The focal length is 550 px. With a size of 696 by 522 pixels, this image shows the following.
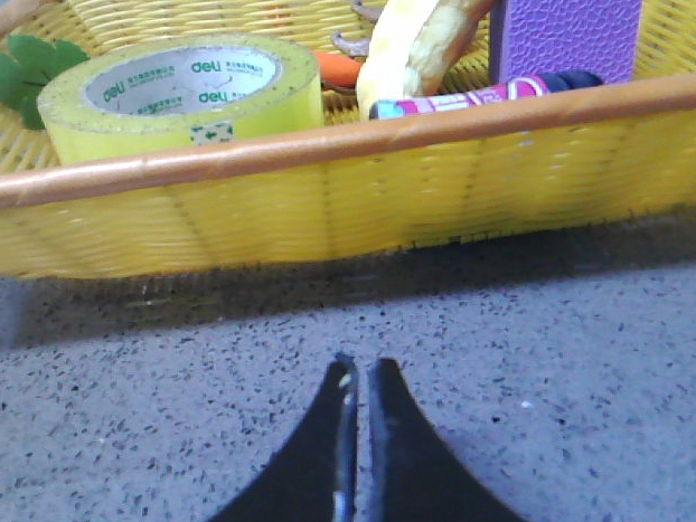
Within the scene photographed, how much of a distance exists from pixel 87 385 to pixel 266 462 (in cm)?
6.7

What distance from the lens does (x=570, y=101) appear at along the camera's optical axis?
5.62 inches

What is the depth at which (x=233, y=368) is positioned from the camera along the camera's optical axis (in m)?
0.17

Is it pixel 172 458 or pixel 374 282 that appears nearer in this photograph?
pixel 172 458

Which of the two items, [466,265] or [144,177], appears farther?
[466,265]

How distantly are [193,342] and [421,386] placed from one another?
77 mm

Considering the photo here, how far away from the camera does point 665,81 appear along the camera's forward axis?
0.473ft

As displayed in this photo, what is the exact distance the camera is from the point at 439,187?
165 millimetres

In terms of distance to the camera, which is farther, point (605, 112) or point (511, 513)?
point (605, 112)

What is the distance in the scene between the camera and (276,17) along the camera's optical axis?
1.236 ft

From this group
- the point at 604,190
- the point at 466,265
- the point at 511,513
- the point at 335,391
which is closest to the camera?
the point at 511,513

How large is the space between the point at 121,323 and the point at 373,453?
14.1 cm

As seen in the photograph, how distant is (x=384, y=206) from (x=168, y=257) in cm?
7.4

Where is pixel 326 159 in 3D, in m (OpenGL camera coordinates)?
(-0.006, 0.027, -0.144)

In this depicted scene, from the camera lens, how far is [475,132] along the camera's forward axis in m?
0.14

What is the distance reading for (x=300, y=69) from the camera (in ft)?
0.74

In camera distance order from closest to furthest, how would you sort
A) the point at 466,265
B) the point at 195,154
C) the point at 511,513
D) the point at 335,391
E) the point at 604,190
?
the point at 511,513 < the point at 335,391 < the point at 195,154 < the point at 604,190 < the point at 466,265

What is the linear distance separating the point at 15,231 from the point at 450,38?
0.696 ft

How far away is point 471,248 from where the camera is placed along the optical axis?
0.21 m

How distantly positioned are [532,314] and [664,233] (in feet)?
0.23

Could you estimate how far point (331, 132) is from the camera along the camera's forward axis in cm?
14.3

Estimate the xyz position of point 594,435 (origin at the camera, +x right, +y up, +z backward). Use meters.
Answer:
(0.065, -0.046, -0.145)

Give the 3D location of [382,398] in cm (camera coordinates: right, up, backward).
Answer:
(0.6, -2.4, -9.5)
